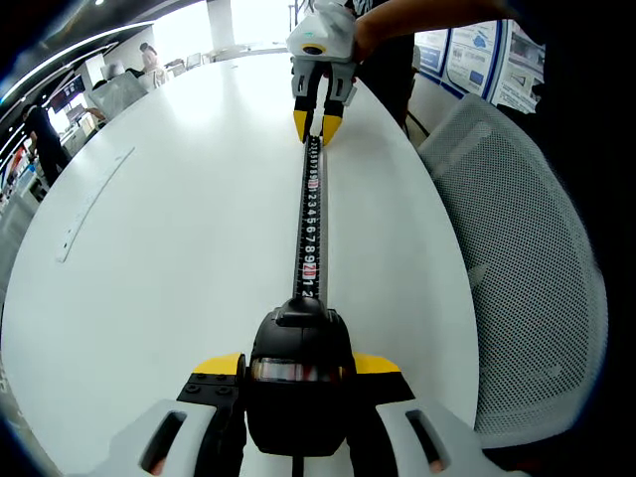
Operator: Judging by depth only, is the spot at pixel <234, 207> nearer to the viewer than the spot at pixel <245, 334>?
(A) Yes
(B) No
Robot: B
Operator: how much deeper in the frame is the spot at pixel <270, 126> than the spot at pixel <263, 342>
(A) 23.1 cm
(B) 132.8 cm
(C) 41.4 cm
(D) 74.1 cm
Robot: A
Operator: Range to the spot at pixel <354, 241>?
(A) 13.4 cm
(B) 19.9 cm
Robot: B
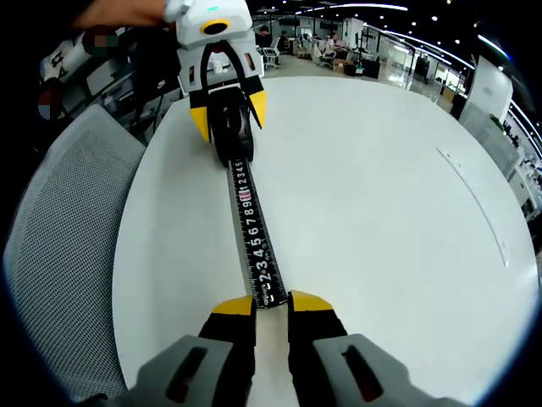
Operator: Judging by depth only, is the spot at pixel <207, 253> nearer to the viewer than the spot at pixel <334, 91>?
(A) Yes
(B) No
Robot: A
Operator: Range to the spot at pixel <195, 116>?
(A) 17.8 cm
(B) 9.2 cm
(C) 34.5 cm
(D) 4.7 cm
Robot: A
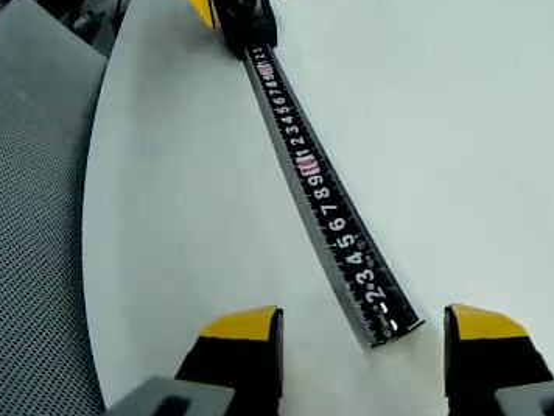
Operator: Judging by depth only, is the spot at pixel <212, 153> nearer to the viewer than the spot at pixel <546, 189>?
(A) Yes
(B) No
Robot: B
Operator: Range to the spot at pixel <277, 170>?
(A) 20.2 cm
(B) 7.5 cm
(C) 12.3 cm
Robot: A
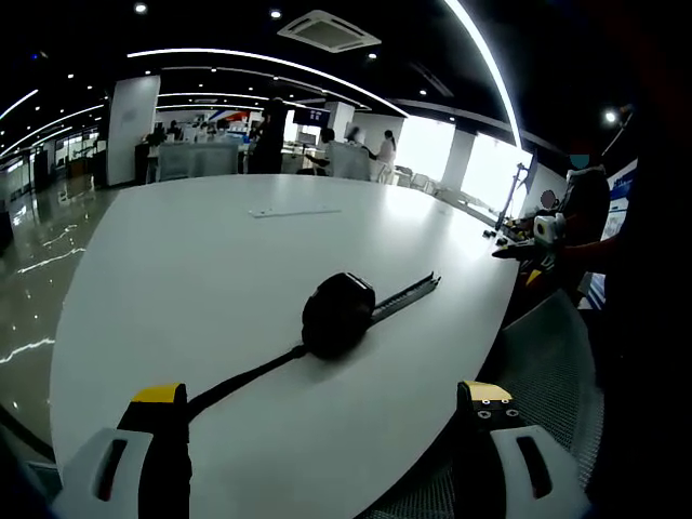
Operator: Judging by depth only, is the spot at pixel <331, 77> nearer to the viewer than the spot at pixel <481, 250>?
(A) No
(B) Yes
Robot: A
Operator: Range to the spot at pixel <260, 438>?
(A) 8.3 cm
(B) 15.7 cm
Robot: B
